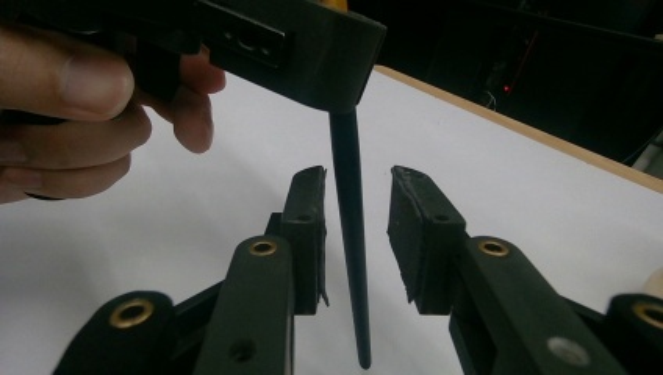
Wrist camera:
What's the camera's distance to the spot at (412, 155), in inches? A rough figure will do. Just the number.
13

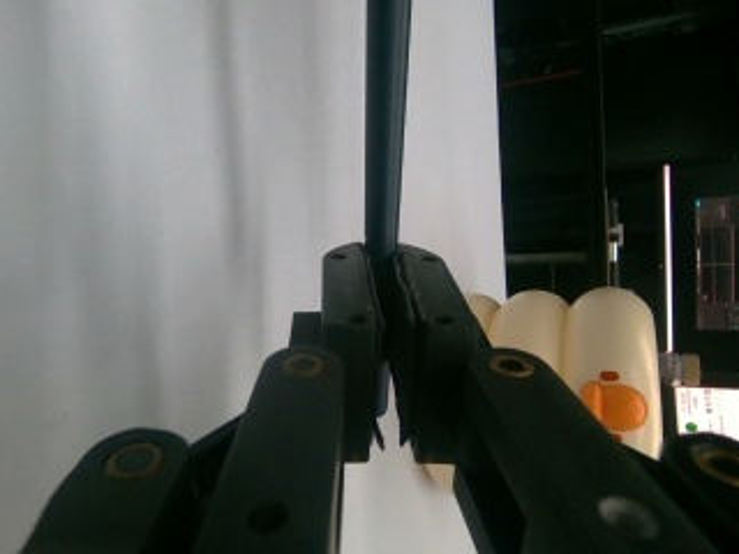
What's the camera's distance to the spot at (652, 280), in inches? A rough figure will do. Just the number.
63

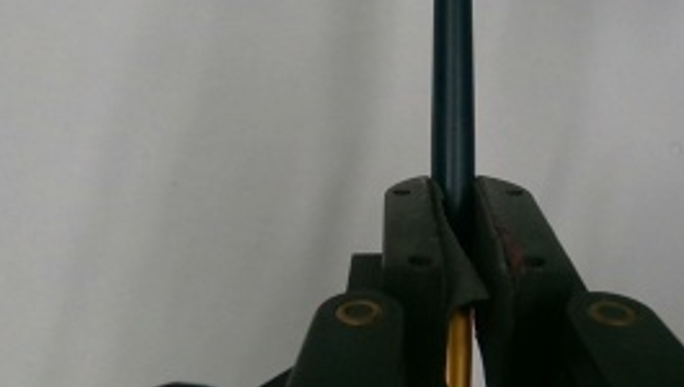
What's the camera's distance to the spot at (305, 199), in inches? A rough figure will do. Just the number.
7

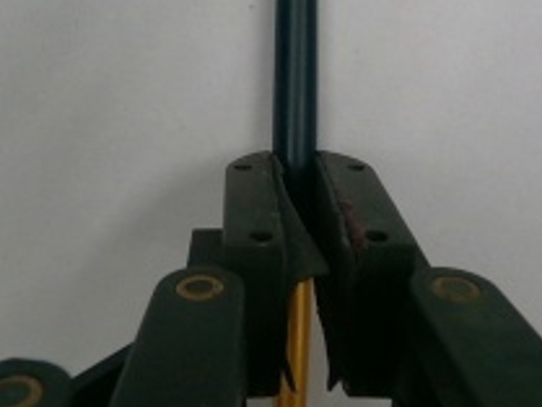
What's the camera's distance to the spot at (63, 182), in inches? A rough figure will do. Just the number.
4

